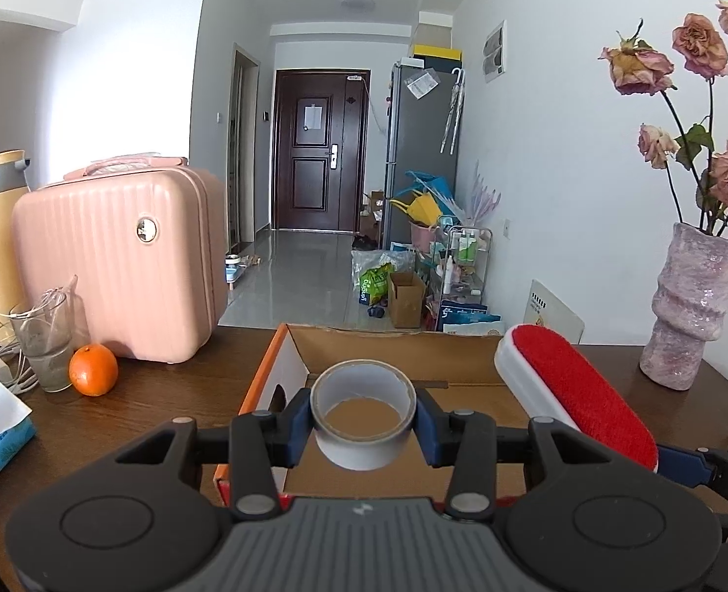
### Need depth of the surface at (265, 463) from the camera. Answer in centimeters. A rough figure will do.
roughly 7 cm

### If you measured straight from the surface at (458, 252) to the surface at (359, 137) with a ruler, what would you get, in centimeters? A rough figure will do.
roughly 304 cm

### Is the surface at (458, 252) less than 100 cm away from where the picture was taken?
nope

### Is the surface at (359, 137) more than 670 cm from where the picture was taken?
nope

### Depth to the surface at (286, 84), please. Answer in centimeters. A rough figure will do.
roughly 401 cm

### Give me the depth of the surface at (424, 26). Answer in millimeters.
roughly 2859 mm

